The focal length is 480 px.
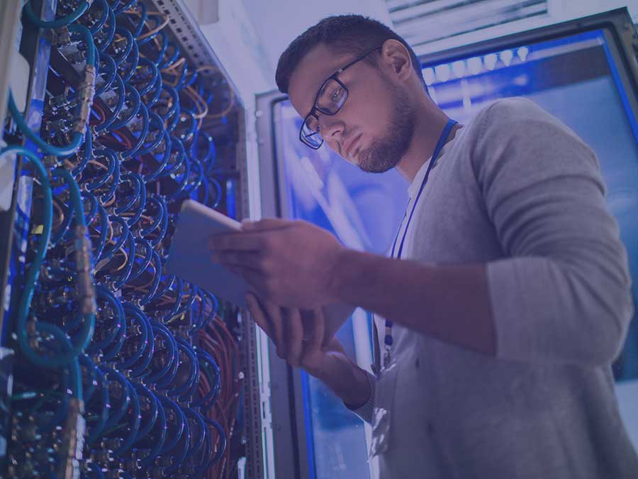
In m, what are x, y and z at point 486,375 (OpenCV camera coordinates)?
(0.27, 0.21, 0.75)

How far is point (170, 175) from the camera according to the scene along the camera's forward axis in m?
1.39

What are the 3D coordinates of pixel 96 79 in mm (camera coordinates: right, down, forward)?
(-521, -375, 1113)

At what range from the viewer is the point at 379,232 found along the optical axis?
81.3 inches

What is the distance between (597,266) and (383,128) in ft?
2.17

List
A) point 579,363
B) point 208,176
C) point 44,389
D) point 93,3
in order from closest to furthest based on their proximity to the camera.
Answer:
point 579,363
point 44,389
point 93,3
point 208,176

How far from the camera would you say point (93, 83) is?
0.95 meters

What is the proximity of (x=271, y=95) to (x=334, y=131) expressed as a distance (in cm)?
59

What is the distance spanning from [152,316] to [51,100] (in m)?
0.57

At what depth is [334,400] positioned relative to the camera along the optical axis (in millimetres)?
1642

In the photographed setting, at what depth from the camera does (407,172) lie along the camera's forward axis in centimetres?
123

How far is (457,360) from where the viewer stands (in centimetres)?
78

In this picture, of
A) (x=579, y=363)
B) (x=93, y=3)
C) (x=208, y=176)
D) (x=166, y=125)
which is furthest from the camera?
(x=208, y=176)

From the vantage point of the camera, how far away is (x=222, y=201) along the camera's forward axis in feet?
5.34

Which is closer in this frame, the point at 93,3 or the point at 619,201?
the point at 93,3

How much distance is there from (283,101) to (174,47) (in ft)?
1.38

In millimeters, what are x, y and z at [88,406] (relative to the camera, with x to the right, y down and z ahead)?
(-491, 356, 1015)

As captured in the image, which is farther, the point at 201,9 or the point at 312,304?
the point at 201,9

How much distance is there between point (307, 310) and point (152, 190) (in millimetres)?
748

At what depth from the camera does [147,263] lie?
44.7 inches

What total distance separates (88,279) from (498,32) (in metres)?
1.57

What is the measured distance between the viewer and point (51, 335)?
78cm

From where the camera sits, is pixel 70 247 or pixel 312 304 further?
pixel 70 247
